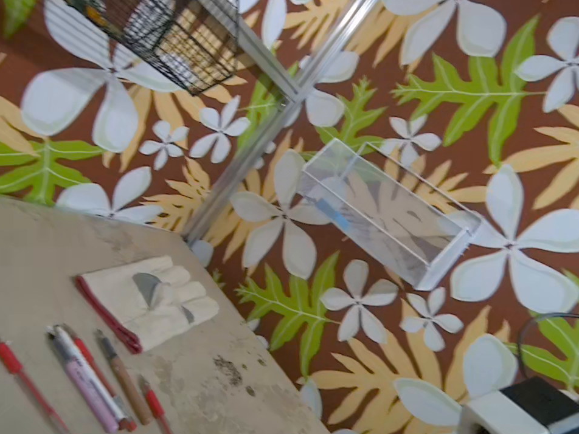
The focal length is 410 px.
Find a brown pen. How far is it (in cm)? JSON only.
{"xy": [106, 345], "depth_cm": 47.8}
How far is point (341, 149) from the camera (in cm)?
76.8
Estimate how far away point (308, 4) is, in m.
0.764
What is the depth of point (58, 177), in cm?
65.6
